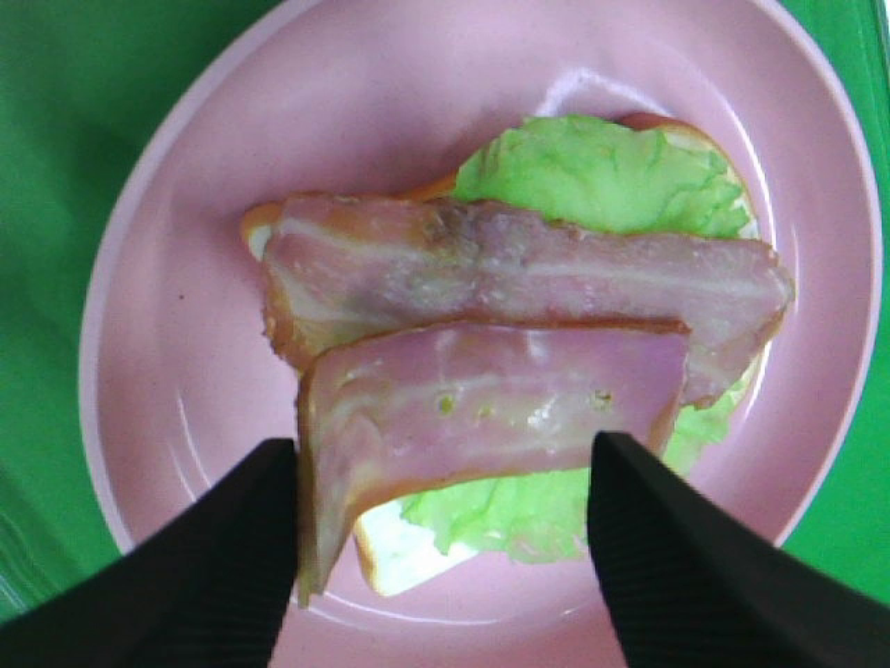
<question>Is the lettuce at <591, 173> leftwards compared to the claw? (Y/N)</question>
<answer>N</answer>
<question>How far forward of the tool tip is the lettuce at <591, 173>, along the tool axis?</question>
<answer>That'd be 62 millimeters.</answer>
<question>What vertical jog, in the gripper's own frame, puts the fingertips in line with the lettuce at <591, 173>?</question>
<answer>About 43 millimeters up.</answer>
